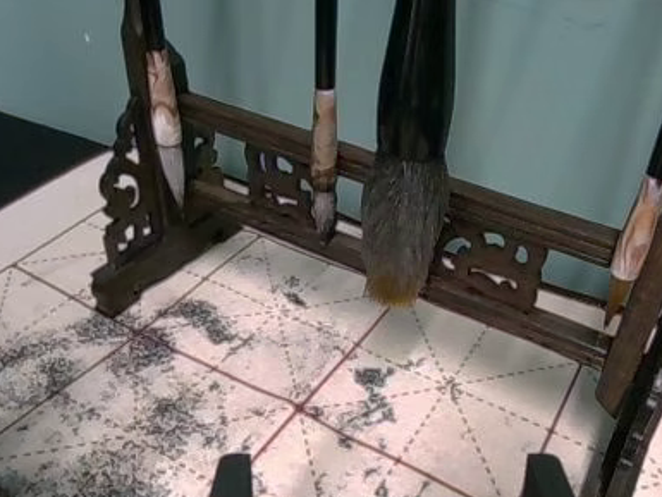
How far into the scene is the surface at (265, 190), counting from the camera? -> Around 0.313 m.
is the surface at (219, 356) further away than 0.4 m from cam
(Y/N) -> N.
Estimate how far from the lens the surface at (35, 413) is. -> It's 0.295 m away.
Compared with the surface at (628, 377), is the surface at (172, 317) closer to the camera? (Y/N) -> N.
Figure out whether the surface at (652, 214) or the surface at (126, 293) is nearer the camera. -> I'd say the surface at (652, 214).
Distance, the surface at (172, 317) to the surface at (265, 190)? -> They're about 0.086 m apart.
